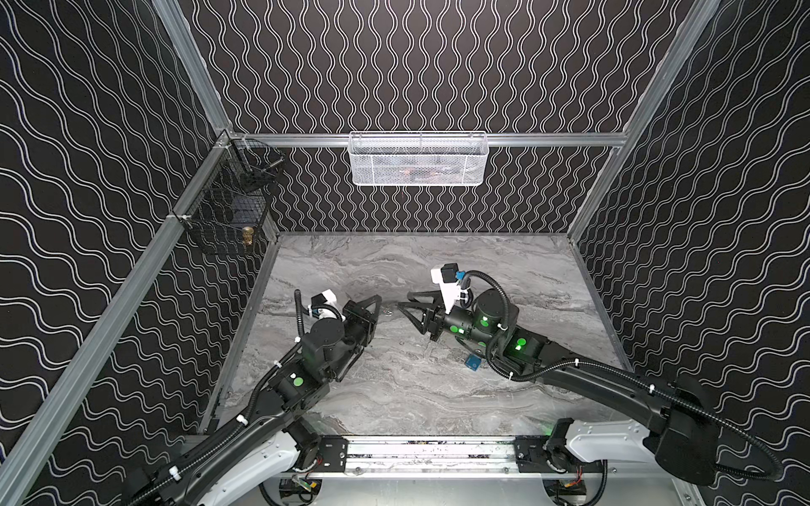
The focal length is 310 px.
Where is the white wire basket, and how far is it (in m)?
(416, 159), 0.615 m
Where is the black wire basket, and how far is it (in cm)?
(226, 213), 94.3 cm
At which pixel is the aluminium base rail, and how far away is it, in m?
(341, 456), 0.754 m
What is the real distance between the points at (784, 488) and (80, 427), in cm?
119.9
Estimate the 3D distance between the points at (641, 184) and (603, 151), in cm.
17.0
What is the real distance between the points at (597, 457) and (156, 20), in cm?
128.6
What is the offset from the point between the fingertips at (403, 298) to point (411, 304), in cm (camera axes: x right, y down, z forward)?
1.8, 0.8, -4.1
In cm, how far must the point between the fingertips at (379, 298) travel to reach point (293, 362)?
23.1
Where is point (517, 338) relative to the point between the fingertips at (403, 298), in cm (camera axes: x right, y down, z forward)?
21.1, 6.5, -8.8
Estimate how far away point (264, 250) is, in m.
1.21
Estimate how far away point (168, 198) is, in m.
0.72
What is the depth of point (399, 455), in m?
0.77
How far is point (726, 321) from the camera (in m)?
0.64
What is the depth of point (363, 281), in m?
1.08
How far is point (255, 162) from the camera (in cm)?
101.3
